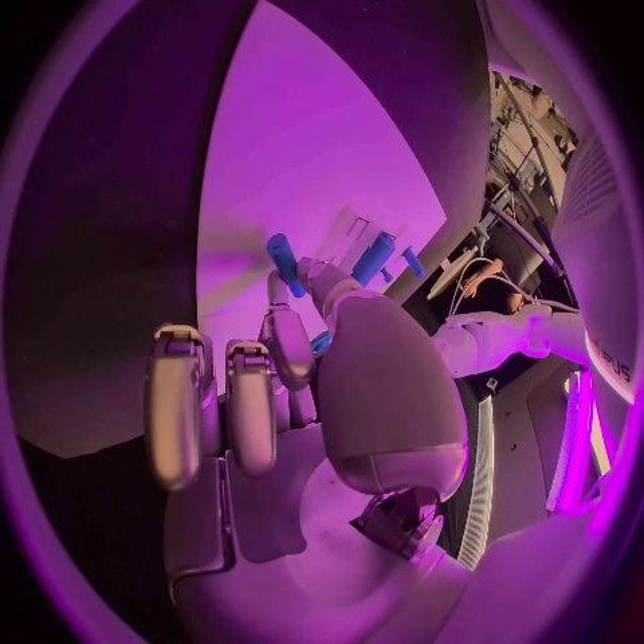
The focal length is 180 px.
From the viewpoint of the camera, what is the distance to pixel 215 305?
5.46 inches

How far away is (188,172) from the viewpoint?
64mm

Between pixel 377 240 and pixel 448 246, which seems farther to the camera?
pixel 448 246

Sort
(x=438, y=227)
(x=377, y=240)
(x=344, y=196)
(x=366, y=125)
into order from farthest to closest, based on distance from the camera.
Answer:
(x=438, y=227)
(x=377, y=240)
(x=344, y=196)
(x=366, y=125)

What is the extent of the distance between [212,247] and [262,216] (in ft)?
0.117

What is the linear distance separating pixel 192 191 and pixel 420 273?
28.8cm

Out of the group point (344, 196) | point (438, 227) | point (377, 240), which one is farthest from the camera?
point (438, 227)

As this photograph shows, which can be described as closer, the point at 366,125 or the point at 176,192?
the point at 176,192

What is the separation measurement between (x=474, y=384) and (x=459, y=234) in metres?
2.980

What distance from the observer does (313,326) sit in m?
0.308

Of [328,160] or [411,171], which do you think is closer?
[328,160]

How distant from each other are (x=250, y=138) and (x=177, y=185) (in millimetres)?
41

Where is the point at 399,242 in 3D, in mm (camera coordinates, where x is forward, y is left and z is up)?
(232, -117, 90)

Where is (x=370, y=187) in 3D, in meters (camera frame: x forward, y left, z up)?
(0.135, -0.047, 0.092)

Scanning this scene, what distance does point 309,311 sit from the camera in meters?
0.254

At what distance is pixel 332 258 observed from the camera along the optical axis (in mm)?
165

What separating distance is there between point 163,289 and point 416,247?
36.6cm

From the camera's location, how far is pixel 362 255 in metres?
0.179

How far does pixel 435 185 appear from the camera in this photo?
7.07 inches

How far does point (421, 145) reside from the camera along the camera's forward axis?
120mm

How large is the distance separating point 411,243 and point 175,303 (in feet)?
1.046

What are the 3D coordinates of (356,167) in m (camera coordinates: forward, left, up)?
(0.112, -0.029, 0.090)

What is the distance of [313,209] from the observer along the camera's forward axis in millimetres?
125
